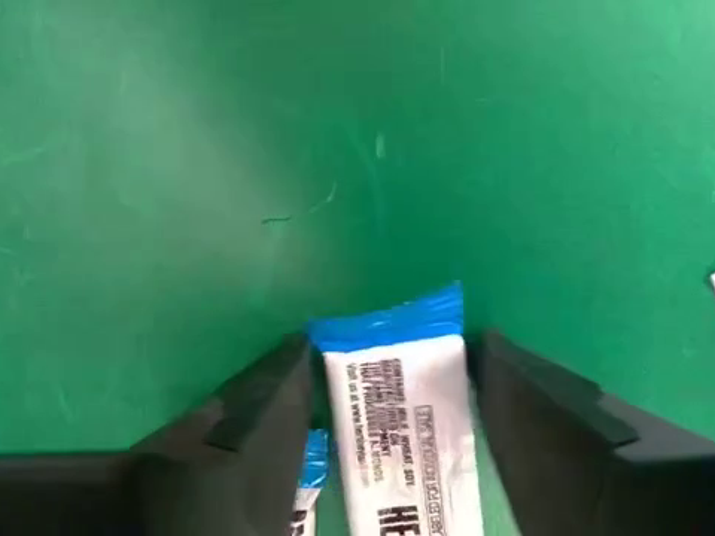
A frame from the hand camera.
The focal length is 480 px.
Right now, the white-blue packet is 1.2 centimeters from the gripper tips.
